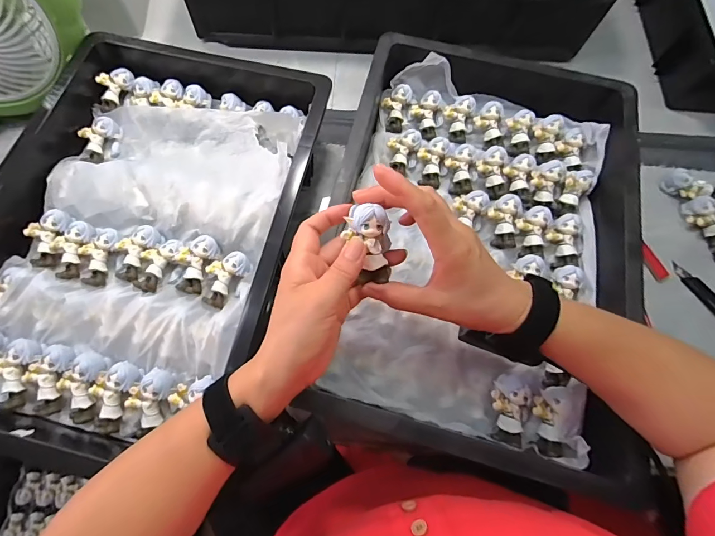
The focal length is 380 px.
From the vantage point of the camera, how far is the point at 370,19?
52.4 centimetres

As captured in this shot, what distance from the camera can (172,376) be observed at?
0.361 meters

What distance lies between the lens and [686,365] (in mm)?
287

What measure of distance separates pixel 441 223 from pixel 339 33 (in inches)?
16.70

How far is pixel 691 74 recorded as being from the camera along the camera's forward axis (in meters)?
0.512

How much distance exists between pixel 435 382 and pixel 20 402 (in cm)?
40.3

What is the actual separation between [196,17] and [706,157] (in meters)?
0.717

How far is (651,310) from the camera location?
1.558ft

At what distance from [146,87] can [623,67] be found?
0.684 meters

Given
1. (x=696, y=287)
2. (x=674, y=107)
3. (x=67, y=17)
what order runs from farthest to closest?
(x=674, y=107)
(x=696, y=287)
(x=67, y=17)

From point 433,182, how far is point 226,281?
0.883ft

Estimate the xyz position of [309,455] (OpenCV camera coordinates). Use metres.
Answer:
(-0.036, 0.135, 0.279)

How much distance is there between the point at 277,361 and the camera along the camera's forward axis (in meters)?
0.251

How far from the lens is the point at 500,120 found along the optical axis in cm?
49.0

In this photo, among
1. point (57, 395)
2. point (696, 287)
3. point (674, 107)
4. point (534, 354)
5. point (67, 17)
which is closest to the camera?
point (534, 354)

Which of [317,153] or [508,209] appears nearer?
[508,209]

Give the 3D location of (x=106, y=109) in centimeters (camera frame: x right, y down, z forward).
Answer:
(-31.4, -19.8, 44.3)

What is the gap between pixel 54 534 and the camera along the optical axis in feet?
0.798

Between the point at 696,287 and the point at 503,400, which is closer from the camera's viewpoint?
the point at 503,400

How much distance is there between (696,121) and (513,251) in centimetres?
36.3

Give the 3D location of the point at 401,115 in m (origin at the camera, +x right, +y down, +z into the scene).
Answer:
(0.055, -0.199, 0.489)

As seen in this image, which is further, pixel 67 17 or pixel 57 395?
pixel 67 17

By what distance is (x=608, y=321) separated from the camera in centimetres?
30.0
